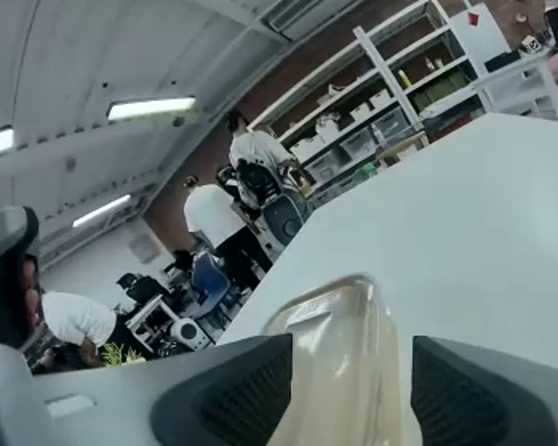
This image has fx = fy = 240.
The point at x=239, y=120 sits 2.05 m from the camera.
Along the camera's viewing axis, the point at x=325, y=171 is 3.21 m out.
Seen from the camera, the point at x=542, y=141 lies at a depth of 0.20 m.
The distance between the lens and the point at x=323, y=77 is 3.03 m.
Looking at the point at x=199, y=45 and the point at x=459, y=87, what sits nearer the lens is the point at x=459, y=87.
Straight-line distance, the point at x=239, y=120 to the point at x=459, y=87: 2.56 m.
